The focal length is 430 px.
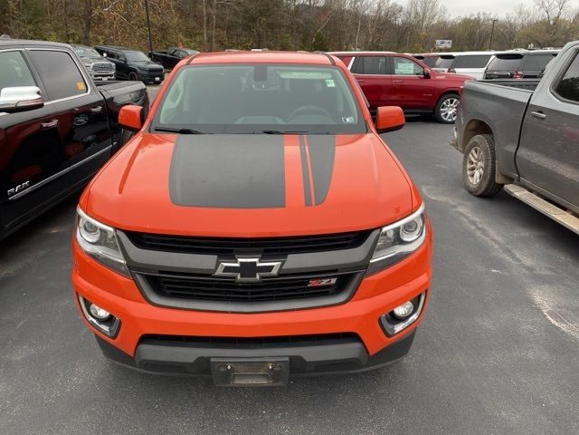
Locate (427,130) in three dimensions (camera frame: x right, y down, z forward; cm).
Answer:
(330, -206, 1030)

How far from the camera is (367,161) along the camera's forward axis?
2.37 m

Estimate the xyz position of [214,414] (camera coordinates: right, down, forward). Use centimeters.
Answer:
(-38, 100, 220)

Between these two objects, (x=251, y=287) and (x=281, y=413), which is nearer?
(x=251, y=287)

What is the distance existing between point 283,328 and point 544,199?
3678 millimetres

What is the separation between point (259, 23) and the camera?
145ft

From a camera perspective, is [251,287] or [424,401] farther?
[424,401]

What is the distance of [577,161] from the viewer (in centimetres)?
360

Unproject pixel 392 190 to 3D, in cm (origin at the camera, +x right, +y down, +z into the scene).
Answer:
(50, -13, 210)

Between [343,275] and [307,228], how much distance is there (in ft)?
0.88

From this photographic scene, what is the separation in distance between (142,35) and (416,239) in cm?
3712

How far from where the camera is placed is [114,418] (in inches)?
85.3

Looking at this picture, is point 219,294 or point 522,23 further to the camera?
point 522,23

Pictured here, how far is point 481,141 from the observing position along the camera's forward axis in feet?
17.3

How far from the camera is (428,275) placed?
2057 millimetres

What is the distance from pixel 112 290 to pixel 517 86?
5750mm

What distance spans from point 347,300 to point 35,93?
115 inches

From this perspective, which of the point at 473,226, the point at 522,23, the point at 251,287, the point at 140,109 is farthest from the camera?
the point at 522,23

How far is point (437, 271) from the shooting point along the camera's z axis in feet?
11.9

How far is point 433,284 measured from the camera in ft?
11.2

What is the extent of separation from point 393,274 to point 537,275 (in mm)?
2351

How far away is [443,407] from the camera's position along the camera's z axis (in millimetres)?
2242

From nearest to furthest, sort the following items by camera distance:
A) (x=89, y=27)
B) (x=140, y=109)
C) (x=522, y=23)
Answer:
(x=140, y=109)
(x=89, y=27)
(x=522, y=23)
